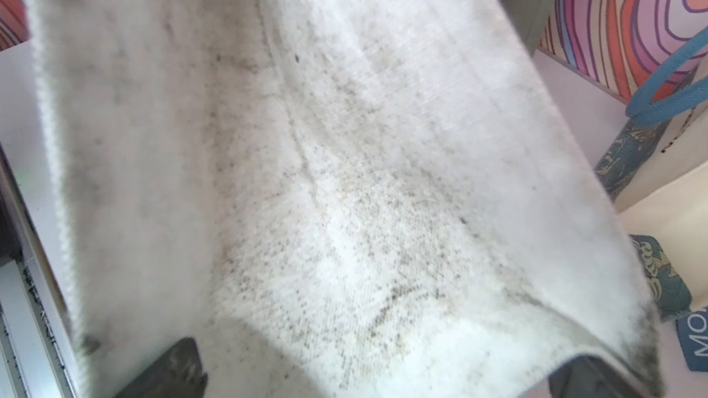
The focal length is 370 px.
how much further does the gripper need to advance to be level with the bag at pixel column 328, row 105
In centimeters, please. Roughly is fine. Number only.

6

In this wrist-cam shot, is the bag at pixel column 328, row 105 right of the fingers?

No

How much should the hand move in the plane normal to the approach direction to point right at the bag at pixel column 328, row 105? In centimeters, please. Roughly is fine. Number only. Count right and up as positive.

[-2, 4]

